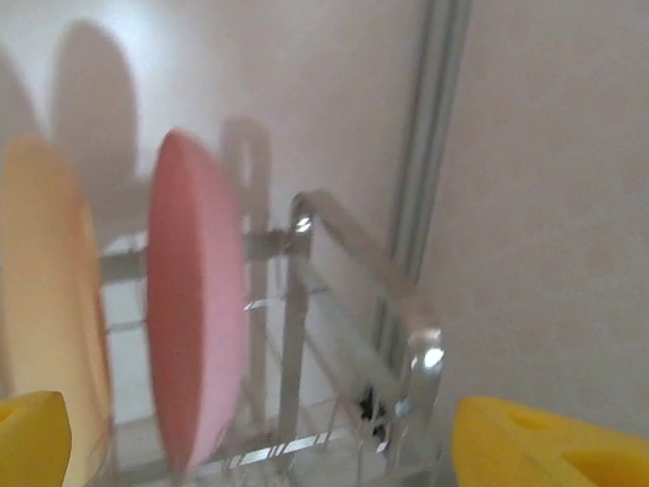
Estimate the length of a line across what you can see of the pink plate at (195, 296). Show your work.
Actual size ≈ 16.0 cm
Edge pixels: (196, 139), (196, 464)
Size in pixels = 464 - 139 = 325 px
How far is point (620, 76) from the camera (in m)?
0.349
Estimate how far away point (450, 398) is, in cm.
60.2
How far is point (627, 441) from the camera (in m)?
0.071
